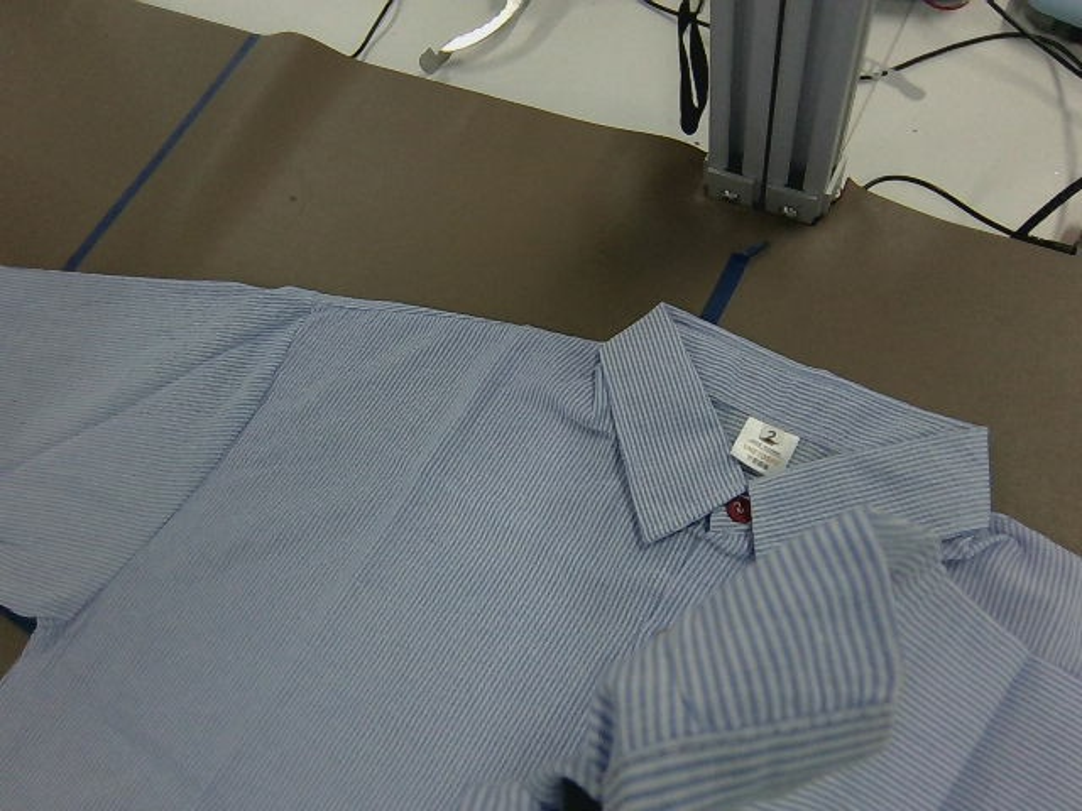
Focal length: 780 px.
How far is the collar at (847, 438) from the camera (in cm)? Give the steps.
Actual size ≈ 16.8 cm
Opposite edges: (614, 420), (986, 449)
Apparent size = √((986 − 614)² + (449 − 420)²) = 373 px
Distance = focal length × actual size / apparent size = 780 × 16.8 / 373 = 35.1 cm
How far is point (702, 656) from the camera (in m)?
0.196
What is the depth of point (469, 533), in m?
0.380
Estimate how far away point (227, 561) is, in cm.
39.9
